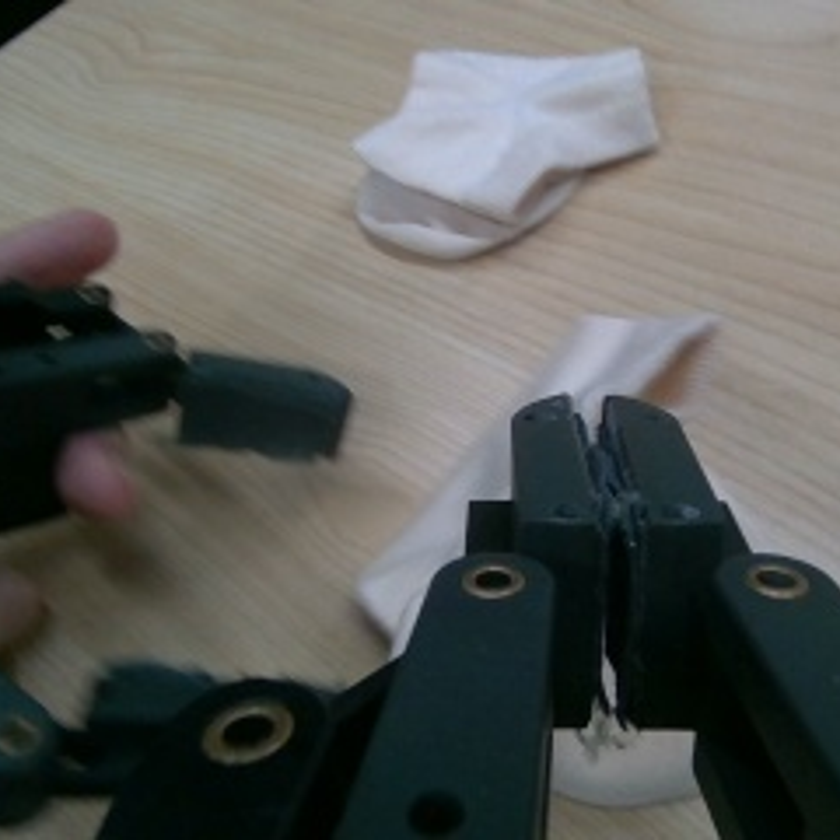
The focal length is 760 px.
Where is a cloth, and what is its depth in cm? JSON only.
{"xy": [509, 120], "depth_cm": 24.7}
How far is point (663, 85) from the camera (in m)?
0.269
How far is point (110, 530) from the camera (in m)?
0.213
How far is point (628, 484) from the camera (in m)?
0.087
